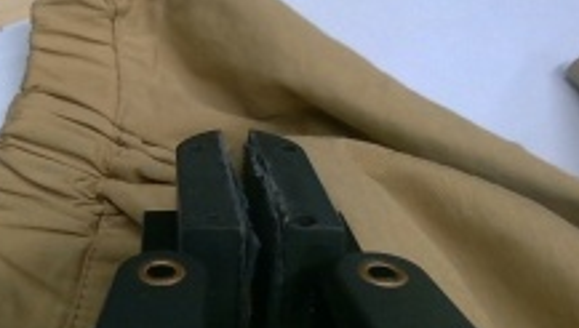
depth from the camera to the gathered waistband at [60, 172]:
18.0 centimeters.
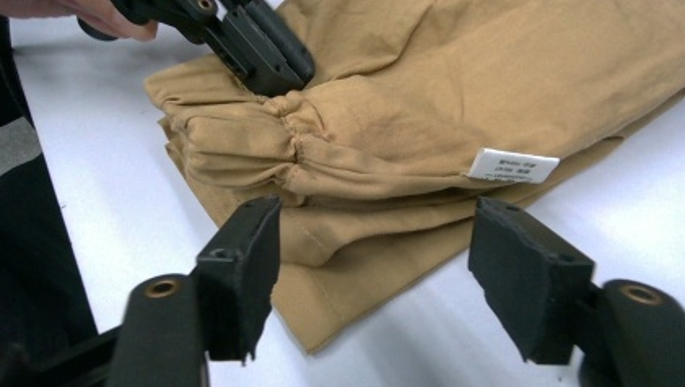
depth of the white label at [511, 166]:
10.3 centimeters.
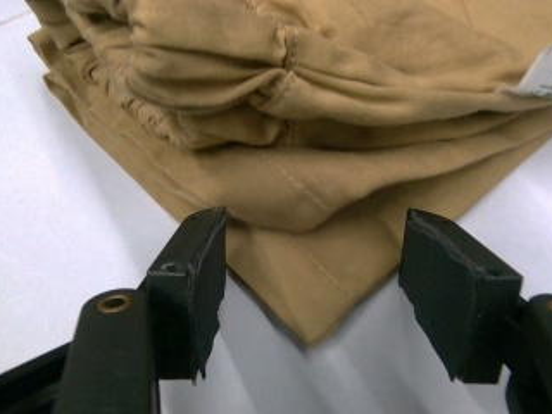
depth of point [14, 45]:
15.4 centimeters.
